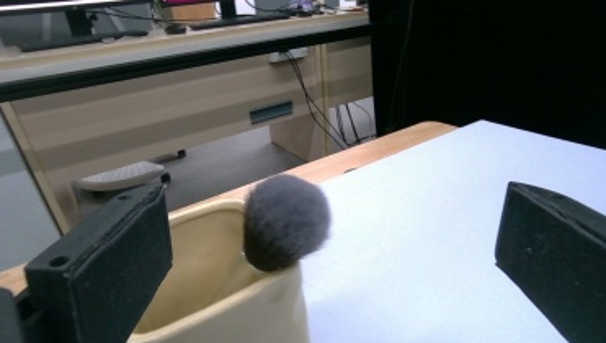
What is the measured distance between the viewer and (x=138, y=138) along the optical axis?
4.311 feet

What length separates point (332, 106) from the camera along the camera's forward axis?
1.758m

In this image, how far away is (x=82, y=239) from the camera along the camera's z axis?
0.215ft

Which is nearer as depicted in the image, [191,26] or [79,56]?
[79,56]

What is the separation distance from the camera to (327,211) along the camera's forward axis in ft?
0.454

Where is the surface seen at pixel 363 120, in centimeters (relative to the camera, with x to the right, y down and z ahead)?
(33.5, -28.6, 198.2)

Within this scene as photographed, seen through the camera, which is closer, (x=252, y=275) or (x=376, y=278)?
(x=252, y=275)

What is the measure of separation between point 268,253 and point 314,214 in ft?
0.076

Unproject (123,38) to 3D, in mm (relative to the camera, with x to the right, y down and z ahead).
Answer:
(-670, -496, 1305)

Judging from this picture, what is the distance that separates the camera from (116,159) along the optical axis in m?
1.303

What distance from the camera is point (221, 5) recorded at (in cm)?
168.2

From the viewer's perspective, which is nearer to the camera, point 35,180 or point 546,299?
point 546,299

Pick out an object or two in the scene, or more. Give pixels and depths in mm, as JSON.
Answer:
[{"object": "cup", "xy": [218, 307], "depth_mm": 133}]

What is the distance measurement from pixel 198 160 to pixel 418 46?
136.6cm

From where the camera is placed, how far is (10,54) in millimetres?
1141

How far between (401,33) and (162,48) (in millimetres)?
884

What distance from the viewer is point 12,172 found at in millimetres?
1098

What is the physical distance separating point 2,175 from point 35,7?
2.164 feet
